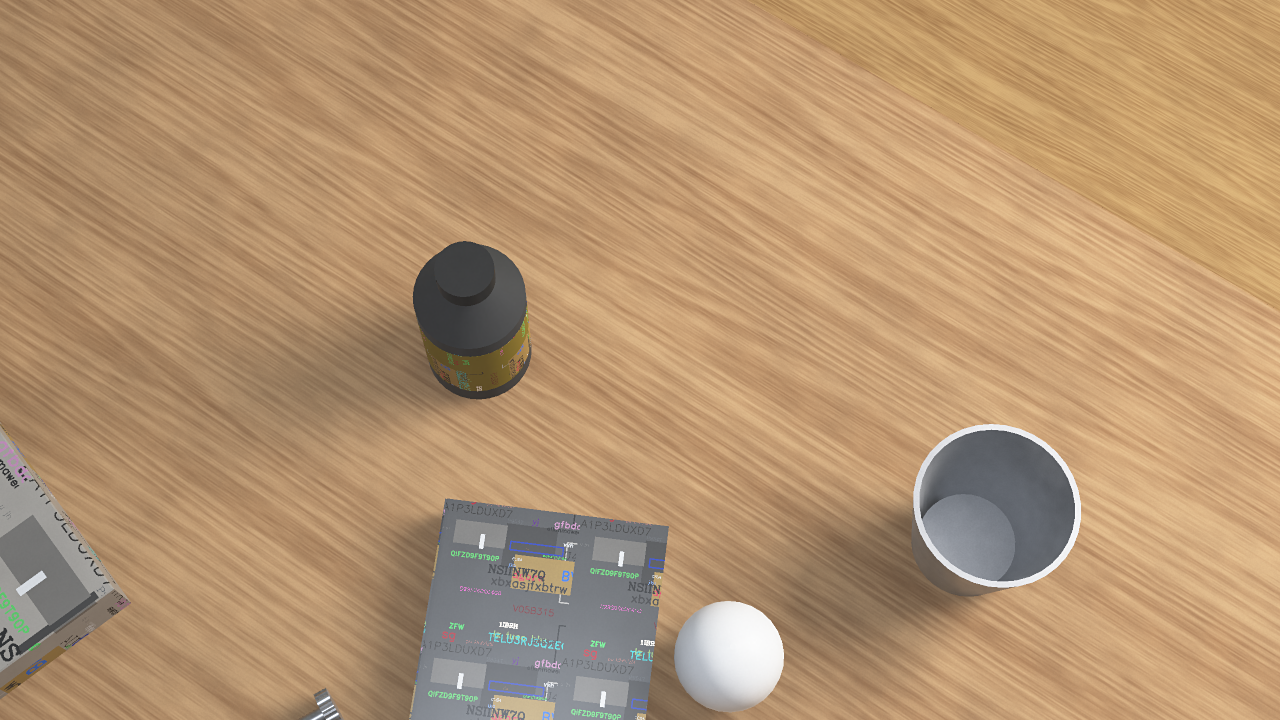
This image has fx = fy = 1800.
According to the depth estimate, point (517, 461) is 99.4cm from the camera.
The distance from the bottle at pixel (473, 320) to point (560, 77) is 21.9cm.
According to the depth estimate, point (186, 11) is 108.1cm from the camera.
